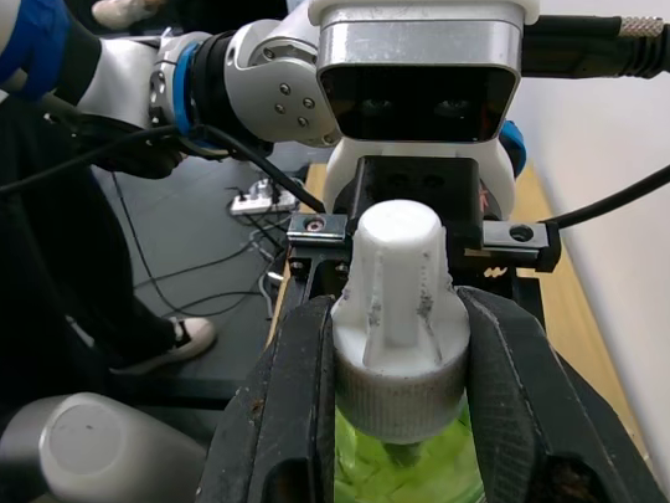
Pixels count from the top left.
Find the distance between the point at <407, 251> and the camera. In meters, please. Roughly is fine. 0.08
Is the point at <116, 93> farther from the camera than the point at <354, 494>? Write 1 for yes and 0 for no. 1
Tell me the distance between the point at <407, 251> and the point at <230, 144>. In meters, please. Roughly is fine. 0.21
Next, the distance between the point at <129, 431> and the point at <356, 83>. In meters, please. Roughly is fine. 0.38
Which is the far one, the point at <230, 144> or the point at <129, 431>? point at <129, 431>
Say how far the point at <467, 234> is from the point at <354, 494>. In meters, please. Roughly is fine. 0.07
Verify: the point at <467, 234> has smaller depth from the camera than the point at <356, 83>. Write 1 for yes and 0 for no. 0
